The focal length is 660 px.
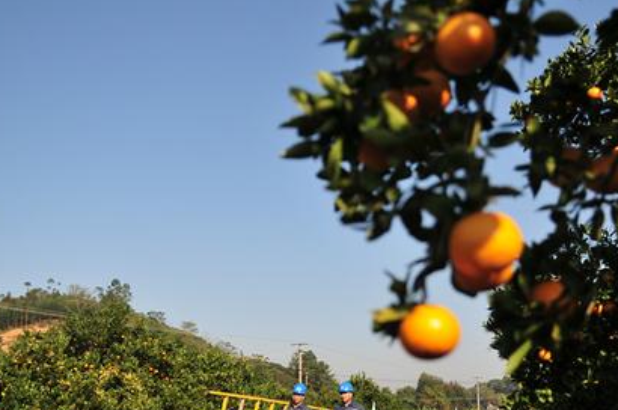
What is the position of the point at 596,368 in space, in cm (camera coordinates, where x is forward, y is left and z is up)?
(360, -156, -89)

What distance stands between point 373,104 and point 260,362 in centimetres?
3697

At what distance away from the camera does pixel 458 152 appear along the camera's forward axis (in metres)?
1.77

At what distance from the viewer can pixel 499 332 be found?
5740mm

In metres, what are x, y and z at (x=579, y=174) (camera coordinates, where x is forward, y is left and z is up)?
(1.98, -0.80, 0.09)

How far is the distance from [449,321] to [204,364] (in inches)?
522

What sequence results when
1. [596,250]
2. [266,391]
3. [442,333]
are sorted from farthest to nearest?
[266,391] > [596,250] > [442,333]

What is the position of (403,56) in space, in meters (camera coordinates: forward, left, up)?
(1.88, -0.26, 0.41)

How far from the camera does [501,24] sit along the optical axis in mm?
1984

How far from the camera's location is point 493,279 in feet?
5.79

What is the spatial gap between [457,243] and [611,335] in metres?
2.55

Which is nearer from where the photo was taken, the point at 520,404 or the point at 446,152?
the point at 446,152

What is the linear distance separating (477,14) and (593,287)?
0.93 metres

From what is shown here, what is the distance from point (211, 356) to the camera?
1456 centimetres

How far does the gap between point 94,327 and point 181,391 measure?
4.59 m

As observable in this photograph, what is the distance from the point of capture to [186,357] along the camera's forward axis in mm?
14455

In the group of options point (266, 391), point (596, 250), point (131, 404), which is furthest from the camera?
point (266, 391)

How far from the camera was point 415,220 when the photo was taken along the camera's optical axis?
6.39ft

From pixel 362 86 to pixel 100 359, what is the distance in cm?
1469

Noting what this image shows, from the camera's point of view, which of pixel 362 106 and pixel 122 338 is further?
pixel 122 338

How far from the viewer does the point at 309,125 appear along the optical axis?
1.91 metres

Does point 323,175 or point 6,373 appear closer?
point 323,175

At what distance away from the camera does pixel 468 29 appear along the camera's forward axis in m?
1.78
